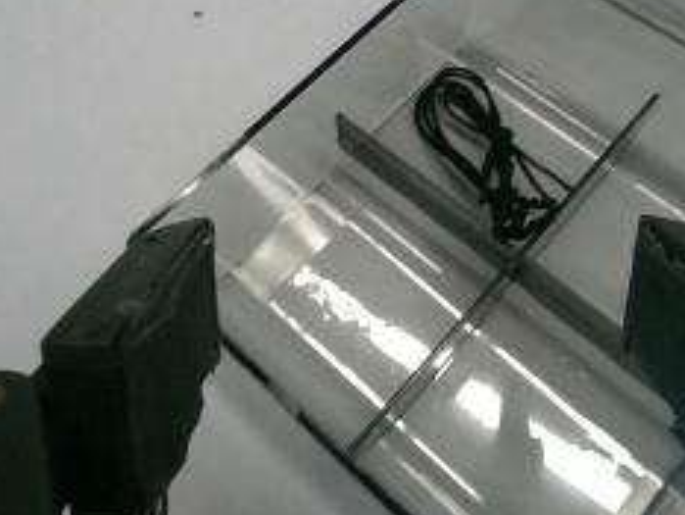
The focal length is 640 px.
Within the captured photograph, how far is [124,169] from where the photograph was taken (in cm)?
19.5

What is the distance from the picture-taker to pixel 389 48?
0.168 metres

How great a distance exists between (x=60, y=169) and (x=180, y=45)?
55mm

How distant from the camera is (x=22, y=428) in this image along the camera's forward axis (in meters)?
0.065

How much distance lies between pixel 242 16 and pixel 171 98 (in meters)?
0.038

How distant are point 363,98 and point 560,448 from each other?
0.103 meters

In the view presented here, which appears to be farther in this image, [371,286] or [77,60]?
[77,60]

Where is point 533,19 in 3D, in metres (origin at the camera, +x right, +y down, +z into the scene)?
(0.060, -0.074, 0.193)

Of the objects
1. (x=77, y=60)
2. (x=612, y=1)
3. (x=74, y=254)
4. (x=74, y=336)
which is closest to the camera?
(x=74, y=336)

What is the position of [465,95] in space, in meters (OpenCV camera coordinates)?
(0.037, -0.048, 0.186)

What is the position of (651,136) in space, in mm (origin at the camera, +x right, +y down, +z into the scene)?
(89, -35, 179)

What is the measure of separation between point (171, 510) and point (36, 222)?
9.2cm

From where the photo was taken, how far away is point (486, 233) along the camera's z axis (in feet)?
0.531

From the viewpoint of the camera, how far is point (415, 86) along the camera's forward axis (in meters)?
0.192

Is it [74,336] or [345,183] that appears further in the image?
[345,183]

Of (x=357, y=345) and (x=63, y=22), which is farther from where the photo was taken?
(x=63, y=22)

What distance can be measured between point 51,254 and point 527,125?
0.142 meters

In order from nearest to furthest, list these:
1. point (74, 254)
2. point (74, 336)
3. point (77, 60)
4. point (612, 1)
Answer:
point (74, 336) → point (612, 1) → point (74, 254) → point (77, 60)

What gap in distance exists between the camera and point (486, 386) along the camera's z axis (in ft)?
0.525

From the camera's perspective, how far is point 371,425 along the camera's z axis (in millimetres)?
148

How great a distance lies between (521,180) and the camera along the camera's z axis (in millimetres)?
176

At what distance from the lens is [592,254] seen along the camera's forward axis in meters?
0.169
